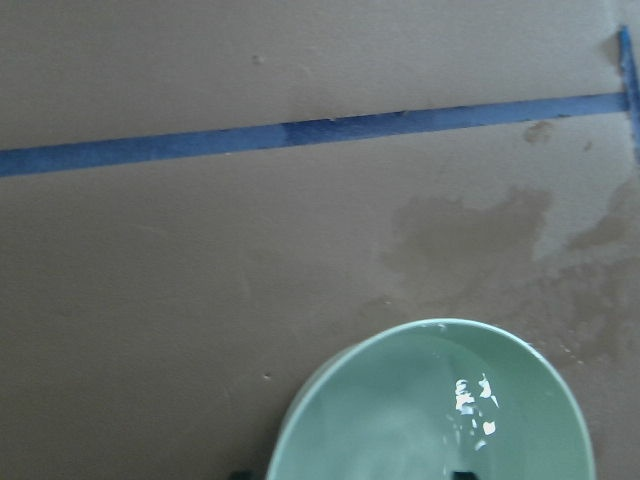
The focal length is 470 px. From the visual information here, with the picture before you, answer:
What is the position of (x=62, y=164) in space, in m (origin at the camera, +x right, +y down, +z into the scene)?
(-0.094, -0.029, 0.169)

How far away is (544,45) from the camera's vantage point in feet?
0.747

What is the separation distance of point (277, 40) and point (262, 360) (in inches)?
5.14

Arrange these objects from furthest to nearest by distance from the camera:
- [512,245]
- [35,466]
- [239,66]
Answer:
[512,245] > [239,66] > [35,466]

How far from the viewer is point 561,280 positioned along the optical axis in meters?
0.220

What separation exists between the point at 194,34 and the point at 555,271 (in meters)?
0.191

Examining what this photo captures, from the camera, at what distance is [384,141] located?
0.202m

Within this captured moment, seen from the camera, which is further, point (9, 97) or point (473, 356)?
point (473, 356)

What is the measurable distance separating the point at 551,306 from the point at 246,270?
14.3cm

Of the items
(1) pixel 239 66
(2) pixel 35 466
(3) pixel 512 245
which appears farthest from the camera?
(3) pixel 512 245

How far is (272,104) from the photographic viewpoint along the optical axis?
0.191 meters

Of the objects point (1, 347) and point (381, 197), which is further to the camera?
point (381, 197)

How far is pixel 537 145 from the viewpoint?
22.2 centimetres

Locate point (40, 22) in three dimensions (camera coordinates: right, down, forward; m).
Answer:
(-0.103, -0.081, 0.171)

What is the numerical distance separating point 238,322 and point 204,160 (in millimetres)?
65

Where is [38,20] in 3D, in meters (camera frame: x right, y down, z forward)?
(-0.104, -0.082, 0.170)

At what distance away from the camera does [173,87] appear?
7.13 inches

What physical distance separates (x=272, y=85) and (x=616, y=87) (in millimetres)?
179

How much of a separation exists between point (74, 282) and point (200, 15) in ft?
0.375

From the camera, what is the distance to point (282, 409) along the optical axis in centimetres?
18.3

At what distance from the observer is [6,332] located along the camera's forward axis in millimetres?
161

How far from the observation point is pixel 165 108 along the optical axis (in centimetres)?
18.0

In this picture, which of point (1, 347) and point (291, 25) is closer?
point (1, 347)
